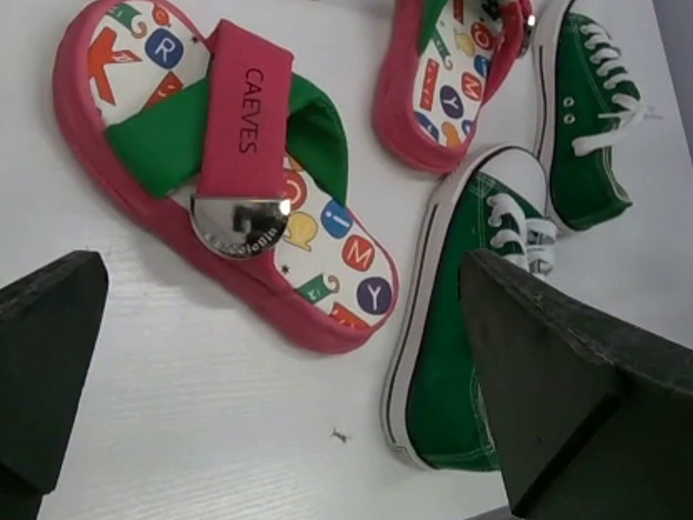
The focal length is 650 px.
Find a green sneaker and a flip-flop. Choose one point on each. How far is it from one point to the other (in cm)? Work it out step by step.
Green sneaker: at (592, 100), depth ≈ 55.4 cm
Flip-flop: at (189, 124), depth ≈ 33.9 cm
Gap in the image plane ≈ 30.8 cm
Depth gap = 55.4 - 33.9 = 21.5 cm
Distance = √(gap in the image plane² + depth gap²) = √(30.8² + 21.5²) = 37.6 cm
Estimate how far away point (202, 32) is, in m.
0.423
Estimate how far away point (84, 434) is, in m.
0.327
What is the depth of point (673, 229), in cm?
66.9
